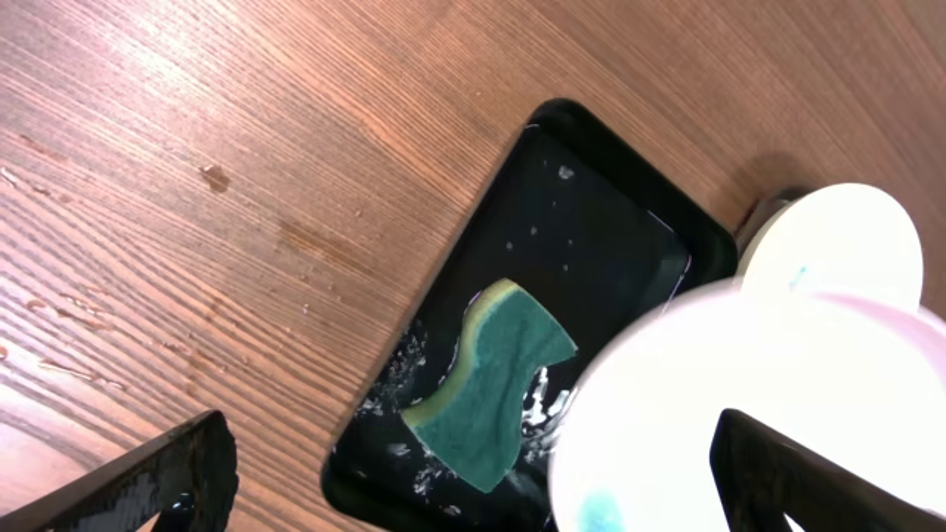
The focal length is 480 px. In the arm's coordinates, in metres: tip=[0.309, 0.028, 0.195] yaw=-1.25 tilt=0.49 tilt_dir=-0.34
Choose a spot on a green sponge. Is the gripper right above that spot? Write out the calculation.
Green sponge: pixel (495, 390)
Where the gripper would land: (366, 297)
Offset right in the image ~ 0.085 m
Offset up in the image ~ -0.066 m
Image right, in the arm's axes = (cos(yaw), sin(yaw)) = (cos(-1.25), sin(-1.25)) = (0.315, -0.949)
Image up, in the arm's axes = (-sin(yaw), cos(yaw)) = (0.949, 0.315)
Move = offset right * image right + offset up * image up = 0.085 * (0.315, -0.949) + (-0.066) * (0.949, 0.315) = (-0.036, -0.101) m
New position = tip + move = (0.309, 0.028) + (-0.036, -0.101) = (0.273, -0.073) m
Distance to move = sqrt((-0.036)**2 + (-0.101)**2) = 0.107 m
Lined up (within 0.02 m)? 0.107 >= 0.02, so no
